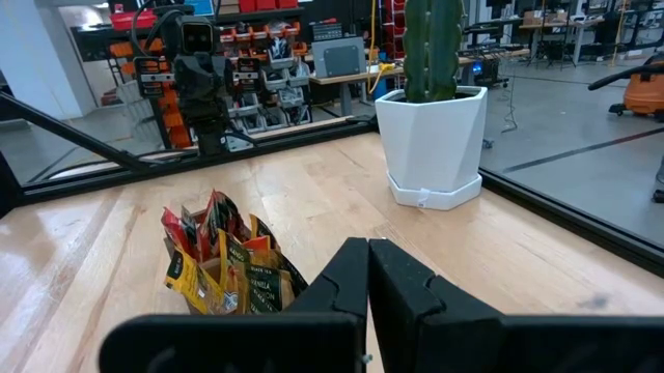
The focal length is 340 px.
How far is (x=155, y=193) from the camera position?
598 mm

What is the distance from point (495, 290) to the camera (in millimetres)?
308

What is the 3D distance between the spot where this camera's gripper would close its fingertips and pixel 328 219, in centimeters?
34.6

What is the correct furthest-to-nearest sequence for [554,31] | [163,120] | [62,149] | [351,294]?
[554,31] > [62,149] > [163,120] > [351,294]

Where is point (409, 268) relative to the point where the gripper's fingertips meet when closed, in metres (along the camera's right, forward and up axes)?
(0.007, -0.031, 0.000)

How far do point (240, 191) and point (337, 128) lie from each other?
1.035 ft

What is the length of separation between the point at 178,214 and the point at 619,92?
17.389 feet

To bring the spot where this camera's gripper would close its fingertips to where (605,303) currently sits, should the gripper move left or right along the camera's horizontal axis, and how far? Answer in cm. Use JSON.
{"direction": "right", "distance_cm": 22.0}

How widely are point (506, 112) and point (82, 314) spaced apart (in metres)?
4.37

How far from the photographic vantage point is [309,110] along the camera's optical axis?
2306 mm

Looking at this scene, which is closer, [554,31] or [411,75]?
[411,75]

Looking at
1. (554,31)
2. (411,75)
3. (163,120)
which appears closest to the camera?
(411,75)

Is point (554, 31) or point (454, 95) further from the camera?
point (554, 31)

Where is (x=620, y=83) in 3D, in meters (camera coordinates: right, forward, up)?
(3.611, 4.185, 1.339)

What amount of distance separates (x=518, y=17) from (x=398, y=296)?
17.153 feet

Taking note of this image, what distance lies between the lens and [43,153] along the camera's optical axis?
3287 mm

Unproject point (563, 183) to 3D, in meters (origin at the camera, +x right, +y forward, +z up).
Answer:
(1.548, 2.243, 0.039)

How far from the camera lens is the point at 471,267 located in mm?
339

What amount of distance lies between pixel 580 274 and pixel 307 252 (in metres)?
0.27

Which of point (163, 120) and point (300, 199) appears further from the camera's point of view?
point (163, 120)

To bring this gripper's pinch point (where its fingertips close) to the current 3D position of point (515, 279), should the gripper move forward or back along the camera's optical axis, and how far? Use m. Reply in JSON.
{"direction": "forward", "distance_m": 0.208}

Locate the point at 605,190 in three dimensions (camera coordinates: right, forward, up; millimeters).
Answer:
(1731, 2120, -3)

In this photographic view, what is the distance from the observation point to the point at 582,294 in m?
0.29

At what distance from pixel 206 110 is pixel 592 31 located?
5593mm

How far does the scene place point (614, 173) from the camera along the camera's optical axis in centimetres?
230.9

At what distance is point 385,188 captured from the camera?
1.714 ft

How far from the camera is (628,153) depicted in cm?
258.7
